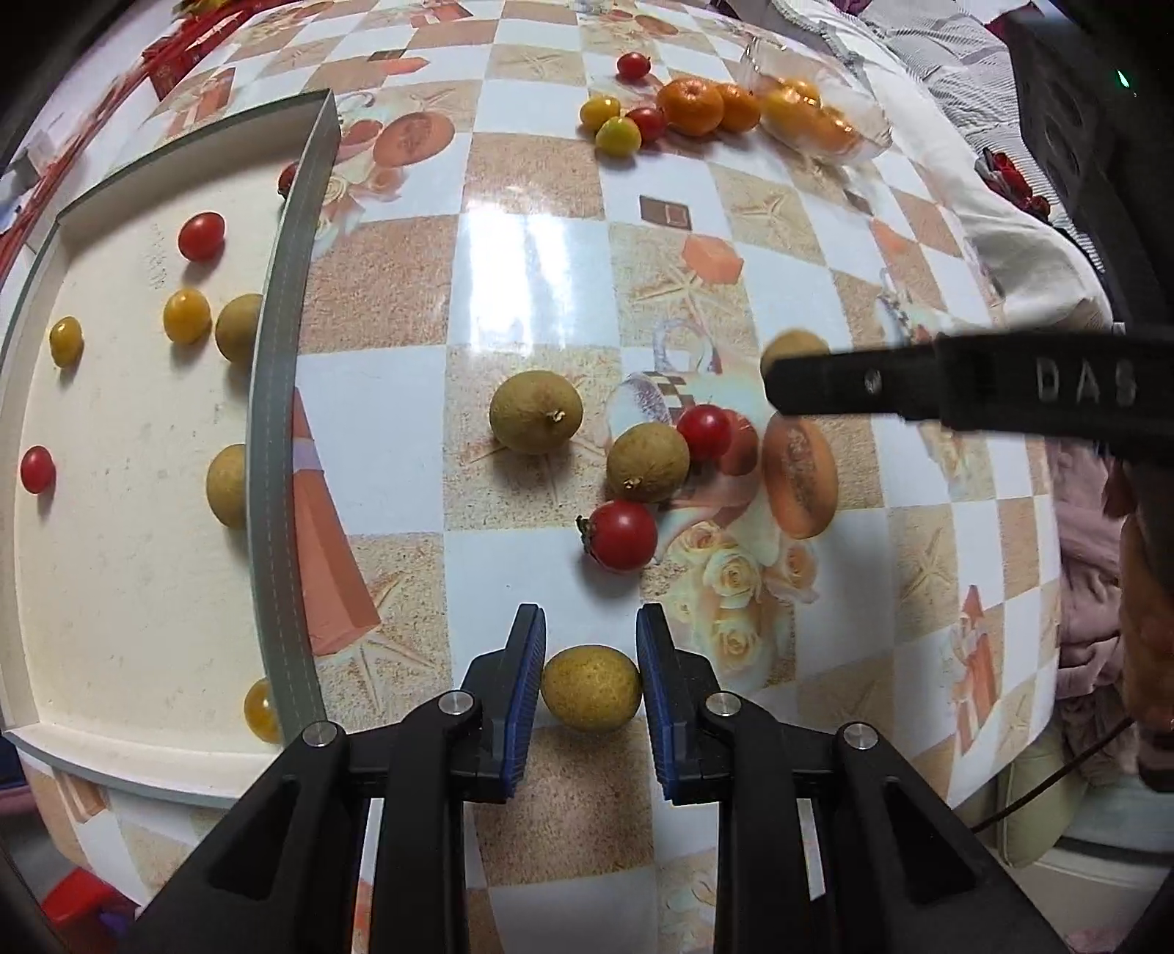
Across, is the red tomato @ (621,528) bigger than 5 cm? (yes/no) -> no
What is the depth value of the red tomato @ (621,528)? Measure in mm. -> About 133 mm.
